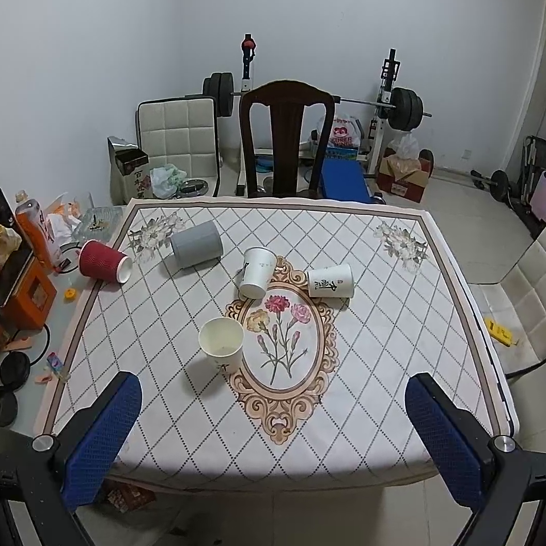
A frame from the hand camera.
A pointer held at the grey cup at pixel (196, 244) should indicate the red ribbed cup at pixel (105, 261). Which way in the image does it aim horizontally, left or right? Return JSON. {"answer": "left"}
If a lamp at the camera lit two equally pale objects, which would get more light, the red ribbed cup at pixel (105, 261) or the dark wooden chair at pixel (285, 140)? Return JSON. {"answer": "the red ribbed cup"}
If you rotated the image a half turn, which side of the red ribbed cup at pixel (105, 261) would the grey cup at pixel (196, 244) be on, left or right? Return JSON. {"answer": "left"}
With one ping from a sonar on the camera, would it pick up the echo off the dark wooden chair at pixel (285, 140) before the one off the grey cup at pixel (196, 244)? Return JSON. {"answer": "no"}
